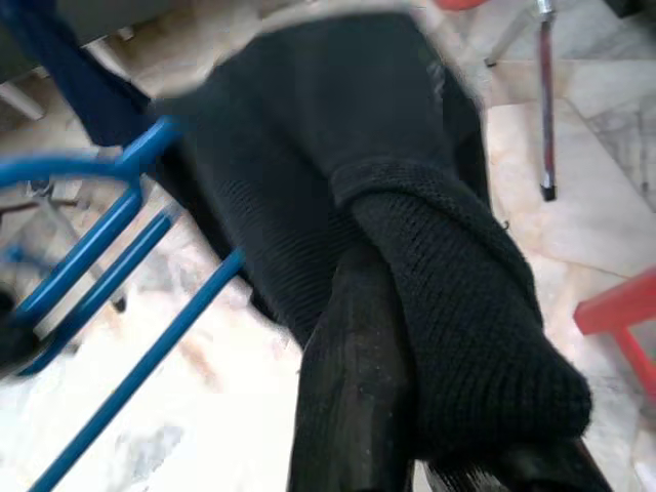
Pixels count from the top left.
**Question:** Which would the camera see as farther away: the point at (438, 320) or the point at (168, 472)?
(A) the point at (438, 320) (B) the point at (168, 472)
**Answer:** (B)

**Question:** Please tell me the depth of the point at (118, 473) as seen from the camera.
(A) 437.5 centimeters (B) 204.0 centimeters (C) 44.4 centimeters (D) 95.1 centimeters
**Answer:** (D)

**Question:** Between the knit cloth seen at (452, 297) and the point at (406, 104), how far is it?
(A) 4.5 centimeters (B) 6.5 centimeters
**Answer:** (B)

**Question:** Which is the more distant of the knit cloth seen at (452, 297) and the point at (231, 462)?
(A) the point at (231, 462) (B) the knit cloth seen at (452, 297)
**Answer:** (A)

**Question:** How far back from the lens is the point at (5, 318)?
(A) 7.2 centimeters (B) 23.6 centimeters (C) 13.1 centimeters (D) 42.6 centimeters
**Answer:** (C)

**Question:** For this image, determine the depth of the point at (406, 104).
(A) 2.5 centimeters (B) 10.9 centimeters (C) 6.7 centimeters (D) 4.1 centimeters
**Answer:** (B)

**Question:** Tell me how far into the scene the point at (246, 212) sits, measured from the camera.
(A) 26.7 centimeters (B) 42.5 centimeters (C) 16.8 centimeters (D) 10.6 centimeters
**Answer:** (D)

